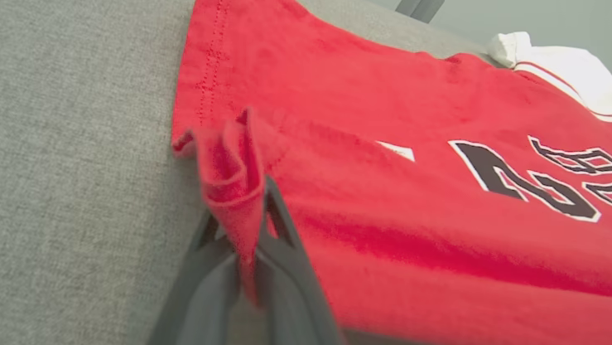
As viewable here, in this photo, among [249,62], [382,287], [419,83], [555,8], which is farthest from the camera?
[555,8]

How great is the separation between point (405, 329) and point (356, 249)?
0.028 metres

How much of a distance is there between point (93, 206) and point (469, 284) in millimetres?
131

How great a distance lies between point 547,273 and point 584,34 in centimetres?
78.4

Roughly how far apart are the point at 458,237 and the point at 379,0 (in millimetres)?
631

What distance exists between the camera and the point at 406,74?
27.3 centimetres

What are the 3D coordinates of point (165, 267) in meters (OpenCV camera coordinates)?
(-0.046, 0.031, 0.128)

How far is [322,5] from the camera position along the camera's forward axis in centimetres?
31.8

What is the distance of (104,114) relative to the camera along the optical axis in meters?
0.153

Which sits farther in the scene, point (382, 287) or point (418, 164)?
point (418, 164)

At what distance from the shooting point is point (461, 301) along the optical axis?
0.463 feet

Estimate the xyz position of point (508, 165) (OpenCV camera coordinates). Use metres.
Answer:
(0.109, -0.004, 0.240)

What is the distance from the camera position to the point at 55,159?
0.132 metres

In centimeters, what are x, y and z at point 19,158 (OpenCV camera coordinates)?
(-9.9, -0.5, 12.6)

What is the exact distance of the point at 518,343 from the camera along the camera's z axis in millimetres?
142

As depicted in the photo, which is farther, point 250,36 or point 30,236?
point 250,36

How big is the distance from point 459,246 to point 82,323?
0.129 m

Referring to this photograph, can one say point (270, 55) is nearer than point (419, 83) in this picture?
Yes

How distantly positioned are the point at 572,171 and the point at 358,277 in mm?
201

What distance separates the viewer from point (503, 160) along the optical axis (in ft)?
0.793

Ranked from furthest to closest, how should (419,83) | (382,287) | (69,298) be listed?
(419,83) > (382,287) > (69,298)

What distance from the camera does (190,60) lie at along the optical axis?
179mm

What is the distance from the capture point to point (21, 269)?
108 millimetres
